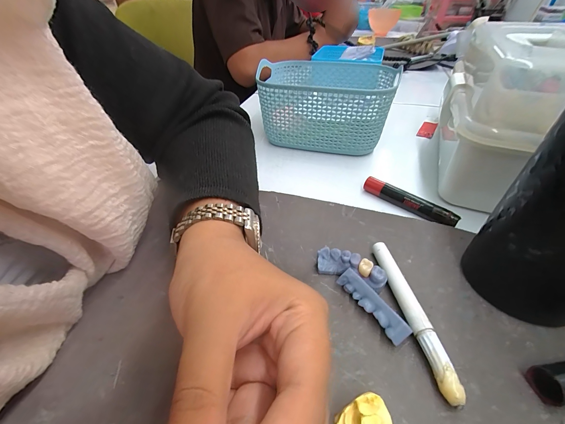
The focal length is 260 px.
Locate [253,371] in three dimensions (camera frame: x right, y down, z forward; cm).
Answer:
(-1.3, 6.8, 11.2)

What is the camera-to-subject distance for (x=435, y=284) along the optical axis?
0.630 ft

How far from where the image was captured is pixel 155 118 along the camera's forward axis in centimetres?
22.2

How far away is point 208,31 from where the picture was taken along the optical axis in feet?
2.143

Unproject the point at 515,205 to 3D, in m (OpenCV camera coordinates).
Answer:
(0.141, -0.004, 0.159)

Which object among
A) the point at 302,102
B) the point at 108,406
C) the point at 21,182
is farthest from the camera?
the point at 302,102

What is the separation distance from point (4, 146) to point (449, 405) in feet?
0.797

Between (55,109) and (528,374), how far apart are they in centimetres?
28.9

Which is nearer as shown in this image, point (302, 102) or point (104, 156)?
point (104, 156)

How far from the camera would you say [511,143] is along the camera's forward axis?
0.201 metres

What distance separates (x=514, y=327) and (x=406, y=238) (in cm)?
8.8

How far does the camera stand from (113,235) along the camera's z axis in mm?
163

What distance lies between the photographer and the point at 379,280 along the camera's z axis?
18.0 cm

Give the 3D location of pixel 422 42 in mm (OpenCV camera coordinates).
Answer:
(390, -472, 727)

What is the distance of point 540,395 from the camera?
0.138 meters

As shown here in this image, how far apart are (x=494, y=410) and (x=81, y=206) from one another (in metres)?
0.242

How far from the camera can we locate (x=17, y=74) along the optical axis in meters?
0.121

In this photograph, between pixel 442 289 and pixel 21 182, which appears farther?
pixel 442 289

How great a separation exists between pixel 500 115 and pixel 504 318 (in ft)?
0.507

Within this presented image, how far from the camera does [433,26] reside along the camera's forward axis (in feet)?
2.887

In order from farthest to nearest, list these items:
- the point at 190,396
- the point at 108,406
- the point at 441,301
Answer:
the point at 441,301 → the point at 108,406 → the point at 190,396

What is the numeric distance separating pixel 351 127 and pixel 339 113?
0.90 inches

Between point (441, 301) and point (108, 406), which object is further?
point (441, 301)
